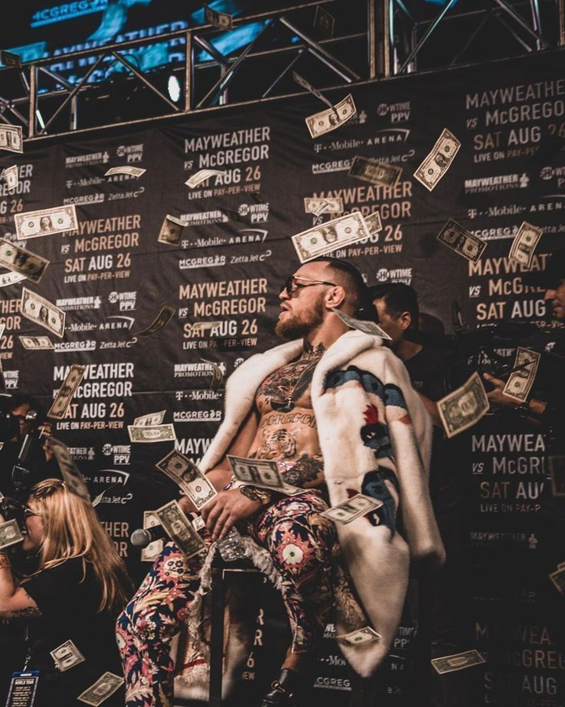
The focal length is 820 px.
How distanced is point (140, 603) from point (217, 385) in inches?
50.7

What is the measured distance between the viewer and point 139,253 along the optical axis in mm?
4133

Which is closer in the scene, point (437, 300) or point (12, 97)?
point (437, 300)

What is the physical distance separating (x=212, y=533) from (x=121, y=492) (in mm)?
1280

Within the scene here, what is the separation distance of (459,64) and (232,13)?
6.51 feet

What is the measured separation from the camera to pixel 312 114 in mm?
3906

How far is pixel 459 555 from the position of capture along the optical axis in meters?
3.16

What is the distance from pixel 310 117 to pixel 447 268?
3.26 feet

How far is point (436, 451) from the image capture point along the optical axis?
10.3 ft

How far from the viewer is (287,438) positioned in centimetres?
302

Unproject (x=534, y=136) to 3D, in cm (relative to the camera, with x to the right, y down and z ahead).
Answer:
(108, -92, 351)

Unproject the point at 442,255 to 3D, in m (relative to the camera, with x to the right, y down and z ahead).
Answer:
(0.69, -0.42, 3.55)

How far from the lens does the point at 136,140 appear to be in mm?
4262

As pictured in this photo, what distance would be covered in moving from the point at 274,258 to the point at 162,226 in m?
0.65

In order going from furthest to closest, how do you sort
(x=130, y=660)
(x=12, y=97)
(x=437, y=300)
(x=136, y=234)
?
(x=12, y=97) > (x=136, y=234) > (x=437, y=300) > (x=130, y=660)

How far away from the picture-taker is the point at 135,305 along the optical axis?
13.4ft

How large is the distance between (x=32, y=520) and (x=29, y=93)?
2483 mm

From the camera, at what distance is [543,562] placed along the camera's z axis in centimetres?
318

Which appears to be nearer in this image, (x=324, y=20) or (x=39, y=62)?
(x=324, y=20)

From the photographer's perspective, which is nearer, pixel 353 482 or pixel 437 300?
pixel 353 482

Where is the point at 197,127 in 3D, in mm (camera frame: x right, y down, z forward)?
(-428, -1140, 4145)

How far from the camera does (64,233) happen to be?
4355mm

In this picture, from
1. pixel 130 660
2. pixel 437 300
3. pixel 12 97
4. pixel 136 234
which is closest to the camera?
pixel 130 660
